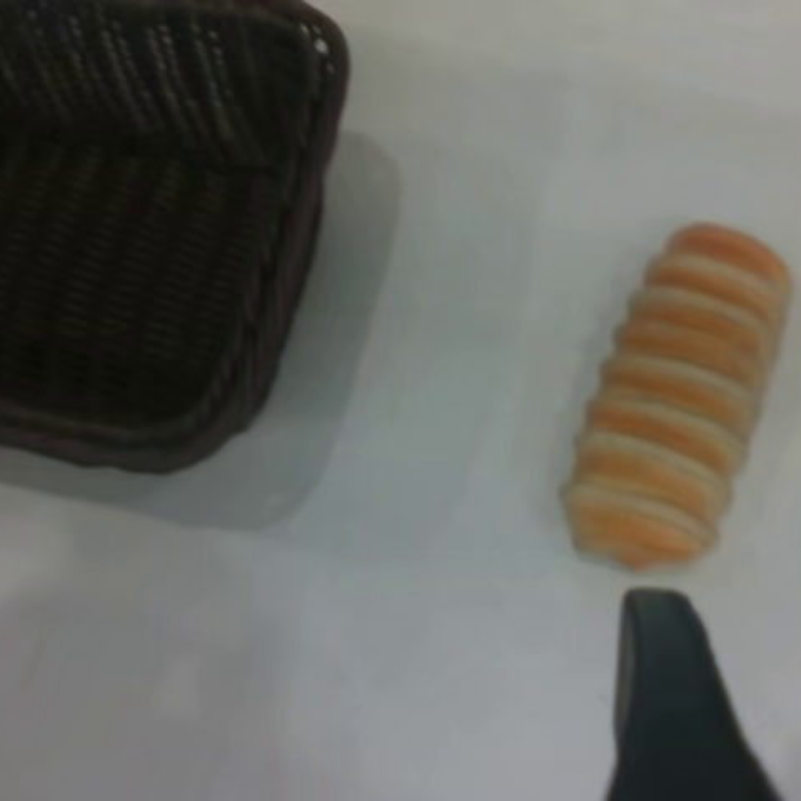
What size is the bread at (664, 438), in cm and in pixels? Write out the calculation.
Physical size ~ 14.2 cm
Opposite edges: (621, 562), (737, 232)
Apparent size = sqrt((737 - 621)**2 + (562 - 232)**2) = 350 px
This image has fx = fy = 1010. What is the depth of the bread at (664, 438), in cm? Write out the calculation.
Distance = focal length * physical size / apparent size = 1010 * 14.2 / 350 = 41.0 cm
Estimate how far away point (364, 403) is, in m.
0.46
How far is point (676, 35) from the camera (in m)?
0.50
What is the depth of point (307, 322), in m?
0.48
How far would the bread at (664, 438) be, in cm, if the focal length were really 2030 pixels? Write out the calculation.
Distance = focal length * physical size / apparent size = 2030 * 14.2 / 350 = 82.4 cm
